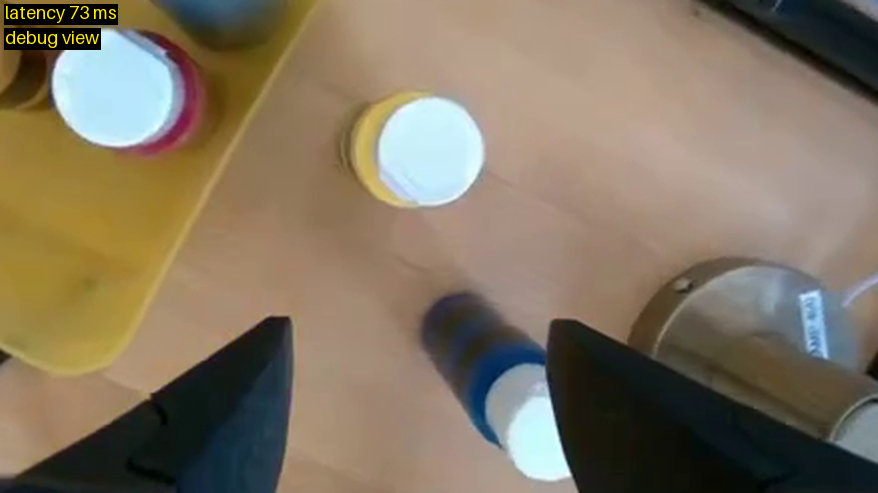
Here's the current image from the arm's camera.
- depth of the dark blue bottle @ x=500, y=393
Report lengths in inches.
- 7.5in
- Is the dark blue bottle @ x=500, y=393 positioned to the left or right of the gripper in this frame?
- Right
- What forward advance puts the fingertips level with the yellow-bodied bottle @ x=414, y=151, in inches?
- 2.5in
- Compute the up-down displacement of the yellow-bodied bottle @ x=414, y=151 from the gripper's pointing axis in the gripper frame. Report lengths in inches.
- Up 0.7in
